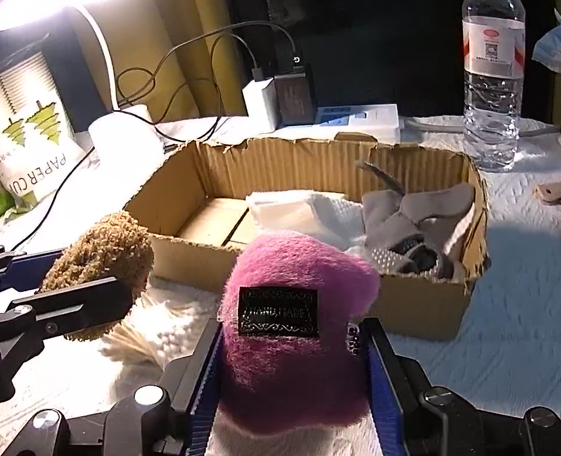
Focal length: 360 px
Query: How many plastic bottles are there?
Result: Just one
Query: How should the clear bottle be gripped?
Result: Gently around its middle, keeping it upright
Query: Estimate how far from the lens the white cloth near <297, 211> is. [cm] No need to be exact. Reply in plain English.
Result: 24 centimetres or so.
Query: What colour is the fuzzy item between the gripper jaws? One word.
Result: Pink
